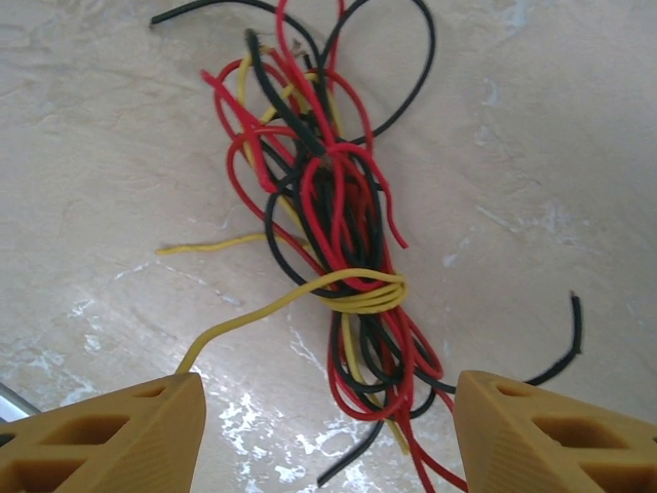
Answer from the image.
Q: please estimate depth for the beige table seen at (92, 124)
(Unit: centimeters) No need to be exact.
A: 20 centimetres
Q: What distance is the point at (349, 79) from the camera at (centimeters)? No need to be exact.
A: 21 centimetres
Q: Estimate the distance that separates the beige table seen at (92, 124) and the point at (452, 336). (Unit: centimeters) No need to be exact.
A: 21 centimetres
Q: For the log: distance between the point at (651, 199) and the point at (628, 408) (centimeters)? No need to be exact.
A: 11 centimetres
Q: Let me check the distance from the point at (477, 38) to the point at (592, 237). (Unit: centimeters) No need to be exact.
A: 12 centimetres
